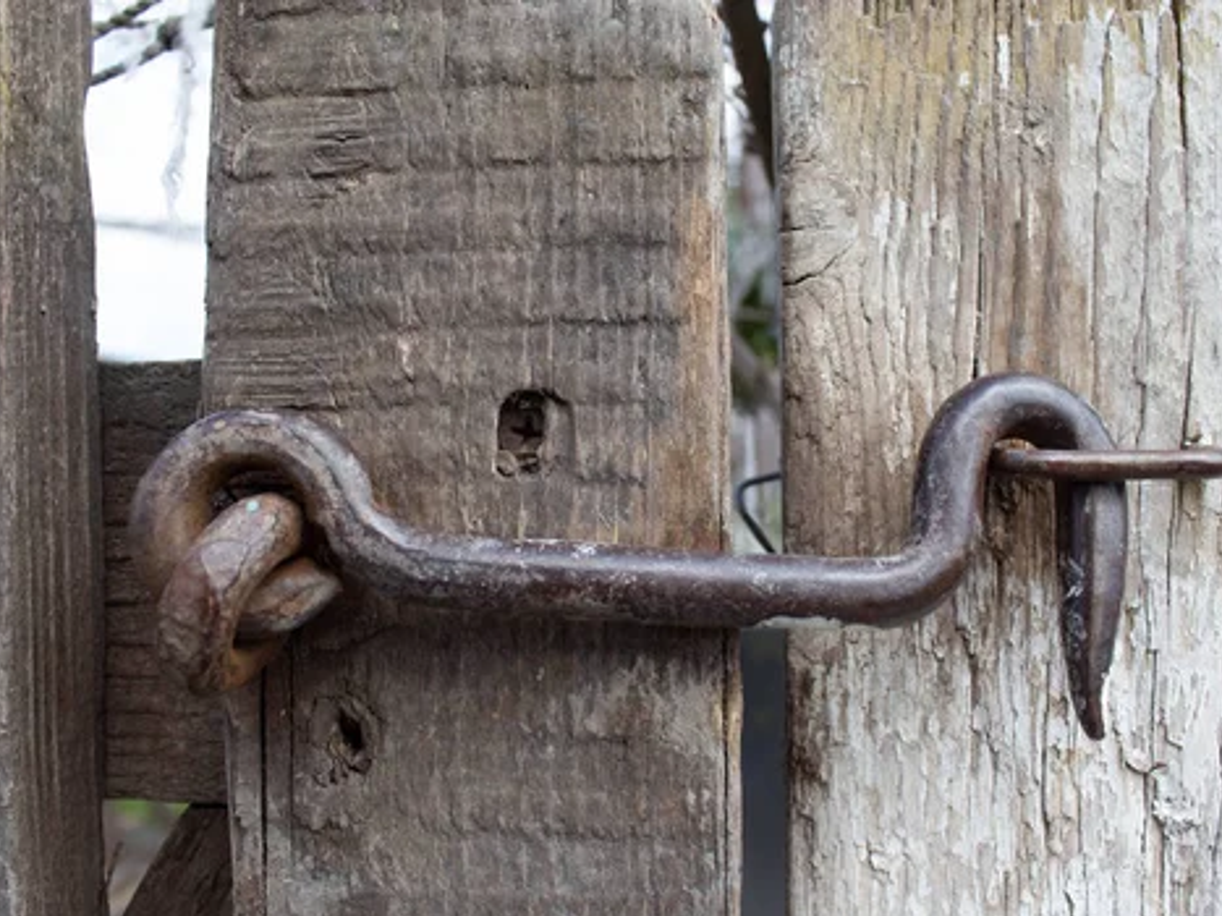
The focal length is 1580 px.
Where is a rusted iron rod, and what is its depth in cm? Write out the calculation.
Location: (658, 571)
Edge pixels: (132, 524), (1215, 469)
Size in the image = √((1215 − 132)² + (524 − 469)²) = 1084 px
Physical size ≈ 18.7 cm
Depth = focal length × physical size / size in the image = 1580 × 18.7 / 1084 = 27.3 cm
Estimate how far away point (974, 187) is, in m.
0.302
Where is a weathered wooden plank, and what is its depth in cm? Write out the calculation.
Location: (137, 681)
Edge pixels: (132, 367), (158, 796)
Size in the image = √((158 − 132)² + (796 − 367)²) = 430 px
Physical size ≈ 9.0 cm
Depth = focal length × physical size / size in the image = 1580 × 9.0 / 430 = 33.1 cm
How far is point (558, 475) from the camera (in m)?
0.288
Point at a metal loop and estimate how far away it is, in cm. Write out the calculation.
Location: (236, 590)
Edge pixels: (184, 681), (296, 506)
Size in the image = √((296 − 184)² + (681 − 506)²) = 208 px
Physical size ≈ 3.5 cm
Depth = focal length × physical size / size in the image = 1580 × 3.5 / 208 = 26.6 cm
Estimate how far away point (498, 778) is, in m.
0.292
